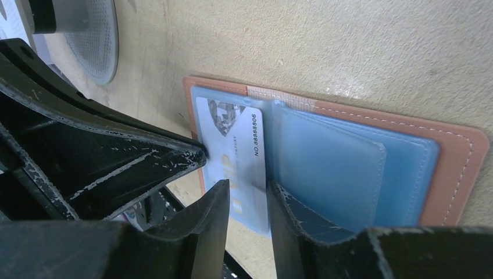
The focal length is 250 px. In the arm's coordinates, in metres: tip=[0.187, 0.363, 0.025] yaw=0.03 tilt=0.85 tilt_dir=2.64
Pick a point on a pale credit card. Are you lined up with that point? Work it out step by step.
Pale credit card: pixel (230, 121)
Spot straight below the gripper: (256, 182)
Gap right in the image ≈ -0.018 m
Gap up in the image ≈ 0.036 m
Image right, in the arm's axes = (cos(yaw), sin(yaw)) = (cos(0.03), sin(0.03)) = (1.000, 0.030)
Image up, in the arm's axes = (-sin(yaw), cos(yaw)) = (-0.030, 1.000)
Move = gap right × image right + gap up × image up = -0.018 × (1.000, 0.030) + 0.036 × (-0.030, 1.000) = (-0.019, 0.035) m
New position = tip + move = (0.187, 0.363) + (-0.019, 0.035) = (0.168, 0.398) m
Length of the move = √((-0.019)² + 0.035²) = 0.040 m
Lined up (within 0.02 m)? 0.040 ≥ 0.02, so no
